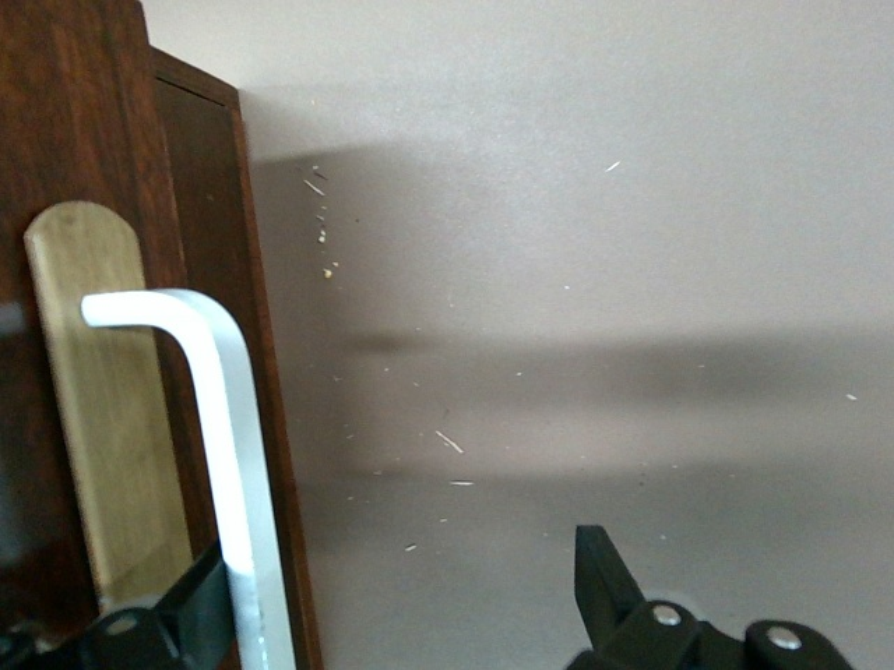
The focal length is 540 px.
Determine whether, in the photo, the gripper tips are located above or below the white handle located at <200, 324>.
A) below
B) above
A)
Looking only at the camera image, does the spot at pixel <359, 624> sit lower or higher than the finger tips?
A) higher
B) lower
B)
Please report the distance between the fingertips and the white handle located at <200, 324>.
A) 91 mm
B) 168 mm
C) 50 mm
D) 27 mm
A)
